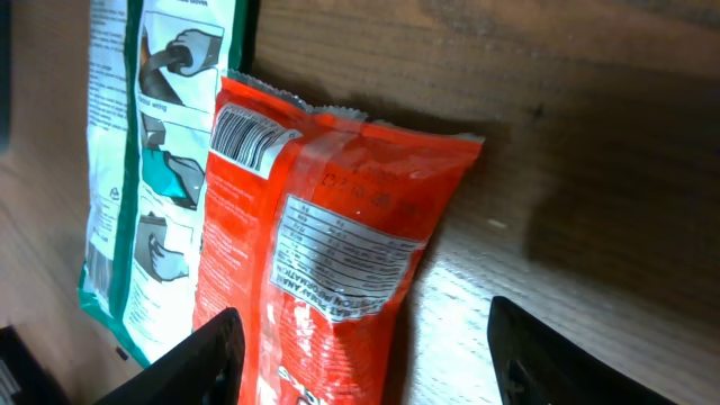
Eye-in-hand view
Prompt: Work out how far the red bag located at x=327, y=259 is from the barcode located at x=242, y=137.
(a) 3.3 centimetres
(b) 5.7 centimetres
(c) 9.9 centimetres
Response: b

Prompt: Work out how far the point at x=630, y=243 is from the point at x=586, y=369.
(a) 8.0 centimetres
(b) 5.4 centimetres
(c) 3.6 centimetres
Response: b

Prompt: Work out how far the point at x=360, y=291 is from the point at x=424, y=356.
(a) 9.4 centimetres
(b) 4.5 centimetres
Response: b

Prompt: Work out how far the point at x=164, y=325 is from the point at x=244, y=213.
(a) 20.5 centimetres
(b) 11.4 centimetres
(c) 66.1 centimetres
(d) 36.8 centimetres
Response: b

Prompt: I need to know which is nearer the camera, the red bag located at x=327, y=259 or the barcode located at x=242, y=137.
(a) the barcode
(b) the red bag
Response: b

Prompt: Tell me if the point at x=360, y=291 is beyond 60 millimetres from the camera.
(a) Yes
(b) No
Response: a

